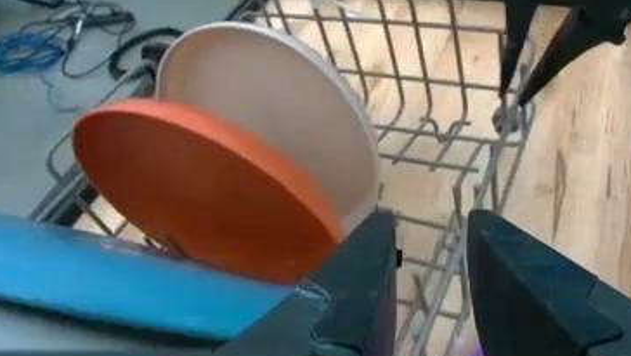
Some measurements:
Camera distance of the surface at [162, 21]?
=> 238.4 cm
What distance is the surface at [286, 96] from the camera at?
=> 38.0 cm
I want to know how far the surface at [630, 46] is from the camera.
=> 54.9 cm
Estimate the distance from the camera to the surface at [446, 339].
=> 40.4 cm
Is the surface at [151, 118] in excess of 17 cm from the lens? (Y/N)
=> Y
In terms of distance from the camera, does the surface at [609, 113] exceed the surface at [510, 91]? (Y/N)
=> Y
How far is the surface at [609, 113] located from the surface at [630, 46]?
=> 10.7 cm
